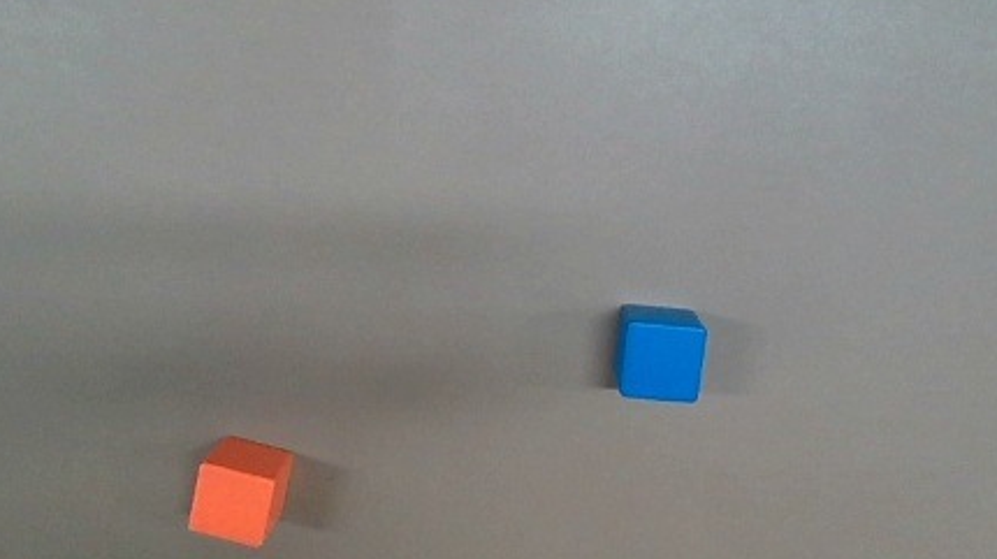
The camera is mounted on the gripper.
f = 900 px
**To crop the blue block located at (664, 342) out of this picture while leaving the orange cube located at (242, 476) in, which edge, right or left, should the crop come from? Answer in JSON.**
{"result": "right"}

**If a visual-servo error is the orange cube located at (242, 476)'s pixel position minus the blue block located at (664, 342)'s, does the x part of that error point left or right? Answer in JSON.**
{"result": "left"}

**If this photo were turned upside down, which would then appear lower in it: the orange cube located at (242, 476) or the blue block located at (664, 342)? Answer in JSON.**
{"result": "the blue block"}

